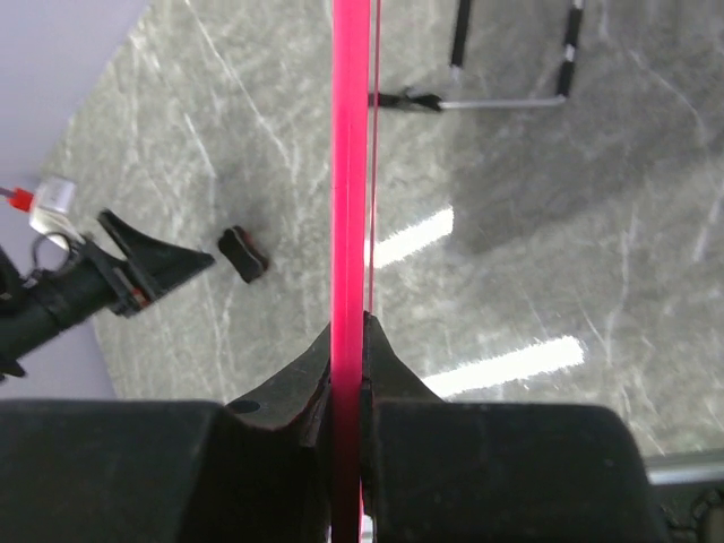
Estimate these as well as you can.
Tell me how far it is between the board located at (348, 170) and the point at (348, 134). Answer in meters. roughly 0.006 meters
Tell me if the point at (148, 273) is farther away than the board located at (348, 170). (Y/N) Y
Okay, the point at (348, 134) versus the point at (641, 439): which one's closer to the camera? It's the point at (348, 134).
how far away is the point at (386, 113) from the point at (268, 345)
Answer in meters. approx 0.326 meters
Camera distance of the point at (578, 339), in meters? Approximately 0.370 meters.
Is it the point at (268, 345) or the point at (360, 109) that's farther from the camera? The point at (268, 345) is the more distant one.
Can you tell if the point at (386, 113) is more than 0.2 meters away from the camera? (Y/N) Y
